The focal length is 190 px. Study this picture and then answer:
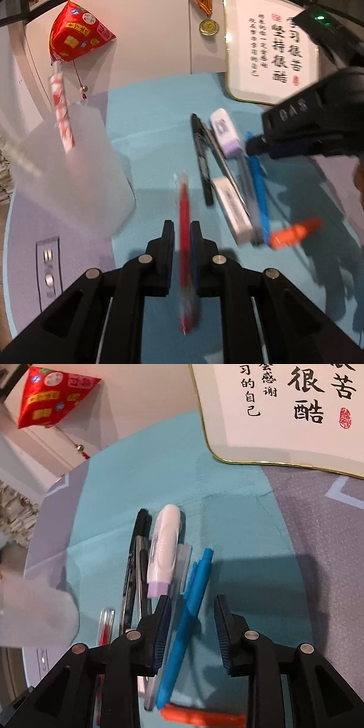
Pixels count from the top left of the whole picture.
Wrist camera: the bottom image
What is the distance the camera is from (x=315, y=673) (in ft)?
0.144

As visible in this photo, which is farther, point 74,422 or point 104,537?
point 74,422

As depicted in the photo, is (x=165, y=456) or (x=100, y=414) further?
(x=100, y=414)

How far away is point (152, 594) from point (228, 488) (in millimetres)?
114

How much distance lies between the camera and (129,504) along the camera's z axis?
0.670 ft

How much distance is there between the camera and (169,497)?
0.607 feet

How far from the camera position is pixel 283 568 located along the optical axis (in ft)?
0.400

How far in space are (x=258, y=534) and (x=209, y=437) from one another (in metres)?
0.104

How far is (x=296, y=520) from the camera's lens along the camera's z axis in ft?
0.424

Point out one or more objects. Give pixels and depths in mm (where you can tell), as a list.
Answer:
- framed sign (294,403)
- blue pen (191,608): 132 mm
- clear pen (180,569)

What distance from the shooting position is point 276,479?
0.484 feet

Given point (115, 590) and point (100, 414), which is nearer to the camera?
point (115, 590)

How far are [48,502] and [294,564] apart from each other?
0.438 meters

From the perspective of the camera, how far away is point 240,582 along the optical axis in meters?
0.131

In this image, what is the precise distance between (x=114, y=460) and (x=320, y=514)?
0.921ft

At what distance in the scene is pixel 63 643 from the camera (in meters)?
0.160

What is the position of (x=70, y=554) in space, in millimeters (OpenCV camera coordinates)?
(-150, 10, 219)

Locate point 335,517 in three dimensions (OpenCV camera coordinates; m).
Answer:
(0.127, -0.025, 0.115)
